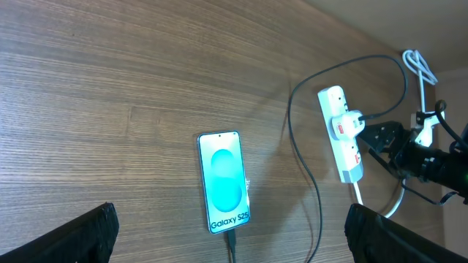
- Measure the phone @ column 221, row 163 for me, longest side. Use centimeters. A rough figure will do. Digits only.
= 15
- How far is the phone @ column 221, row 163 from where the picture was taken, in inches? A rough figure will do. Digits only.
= 14
